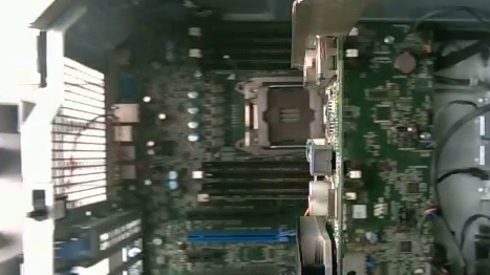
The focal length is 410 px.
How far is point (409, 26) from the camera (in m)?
0.41
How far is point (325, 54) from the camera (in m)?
0.14
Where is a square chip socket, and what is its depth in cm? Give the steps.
Location: (282, 110)
Opposite edges: (280, 77), (280, 153)
Span in the image = 153 − 77 = 76 px
Actual span ≈ 7.4 cm
Depth = focal length × actual span ÷ span in the image = 410 × 7.4 ÷ 76 = 39.9 cm
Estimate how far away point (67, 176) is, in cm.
28.5
